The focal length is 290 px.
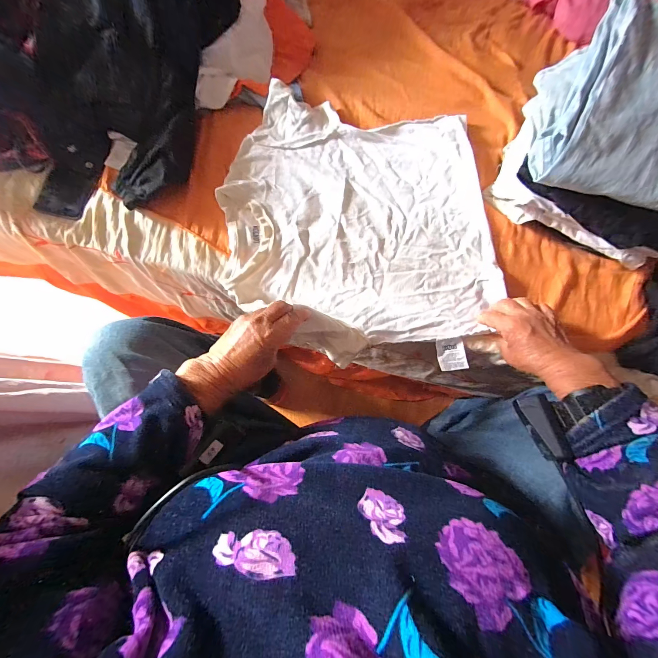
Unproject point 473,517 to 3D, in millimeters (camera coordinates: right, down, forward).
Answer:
(105, 137, 211)

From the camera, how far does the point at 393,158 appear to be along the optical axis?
0.519 m

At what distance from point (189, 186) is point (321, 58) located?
1.234ft

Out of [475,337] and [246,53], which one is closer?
[475,337]

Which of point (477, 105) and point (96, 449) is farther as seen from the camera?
point (477, 105)

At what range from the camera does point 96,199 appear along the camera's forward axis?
489 mm

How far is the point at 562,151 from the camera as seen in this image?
0.360 m

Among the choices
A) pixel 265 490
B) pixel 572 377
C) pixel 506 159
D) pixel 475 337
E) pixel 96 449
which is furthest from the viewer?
pixel 506 159

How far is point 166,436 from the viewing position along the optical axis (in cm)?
26.7

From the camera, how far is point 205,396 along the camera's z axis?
299mm

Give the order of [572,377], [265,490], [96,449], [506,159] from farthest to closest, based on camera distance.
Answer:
[506,159] > [572,377] > [96,449] > [265,490]

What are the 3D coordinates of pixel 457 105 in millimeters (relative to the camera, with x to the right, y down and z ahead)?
(242, -423, 548)

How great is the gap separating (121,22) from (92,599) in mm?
733

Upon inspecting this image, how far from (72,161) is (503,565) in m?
0.763

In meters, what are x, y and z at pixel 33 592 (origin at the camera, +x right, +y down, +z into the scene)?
(-0.181, 0.162, 0.178)

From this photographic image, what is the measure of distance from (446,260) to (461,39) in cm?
48.8

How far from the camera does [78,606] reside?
17.3 centimetres

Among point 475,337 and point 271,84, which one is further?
point 271,84

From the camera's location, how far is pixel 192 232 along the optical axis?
477 mm

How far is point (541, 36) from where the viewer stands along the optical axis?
0.615 meters

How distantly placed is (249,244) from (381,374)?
40.8cm

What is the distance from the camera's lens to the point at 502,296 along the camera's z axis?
45.0 centimetres

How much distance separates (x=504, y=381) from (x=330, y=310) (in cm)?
32.3
